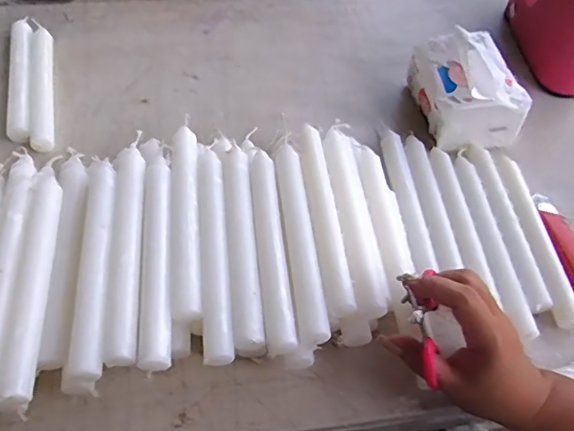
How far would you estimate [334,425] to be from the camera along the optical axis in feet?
1.242

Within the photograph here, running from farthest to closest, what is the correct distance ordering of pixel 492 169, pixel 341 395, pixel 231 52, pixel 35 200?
pixel 231 52 → pixel 492 169 → pixel 35 200 → pixel 341 395

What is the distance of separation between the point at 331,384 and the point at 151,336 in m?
0.146

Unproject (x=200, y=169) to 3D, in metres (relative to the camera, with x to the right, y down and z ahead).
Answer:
(-0.076, -0.039, 0.455)

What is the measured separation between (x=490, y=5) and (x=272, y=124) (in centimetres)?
37.9

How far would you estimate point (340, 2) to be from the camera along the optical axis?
0.738 m

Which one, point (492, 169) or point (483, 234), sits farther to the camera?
point (492, 169)

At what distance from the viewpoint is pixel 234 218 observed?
1.390ft

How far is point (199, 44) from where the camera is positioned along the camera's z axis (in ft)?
2.173

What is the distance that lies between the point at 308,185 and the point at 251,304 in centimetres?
12.9

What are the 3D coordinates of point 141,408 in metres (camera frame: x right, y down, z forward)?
(-0.112, 0.150, 0.380)

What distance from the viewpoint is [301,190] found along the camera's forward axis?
1.456 ft

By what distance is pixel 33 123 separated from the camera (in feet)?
1.783

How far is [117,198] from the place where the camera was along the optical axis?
0.429 m

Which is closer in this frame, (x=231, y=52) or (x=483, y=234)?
(x=483, y=234)

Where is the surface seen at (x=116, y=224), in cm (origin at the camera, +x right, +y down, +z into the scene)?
(-13.8, 0.9, 41.1)

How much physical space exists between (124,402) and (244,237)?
0.159m

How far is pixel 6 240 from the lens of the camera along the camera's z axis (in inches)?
15.78

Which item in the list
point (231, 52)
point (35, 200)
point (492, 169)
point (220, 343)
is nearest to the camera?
point (220, 343)

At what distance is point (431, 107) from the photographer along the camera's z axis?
0.545 meters

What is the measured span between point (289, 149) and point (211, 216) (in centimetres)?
10.1

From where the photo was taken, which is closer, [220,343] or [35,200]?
[220,343]

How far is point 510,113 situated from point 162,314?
39.9 centimetres
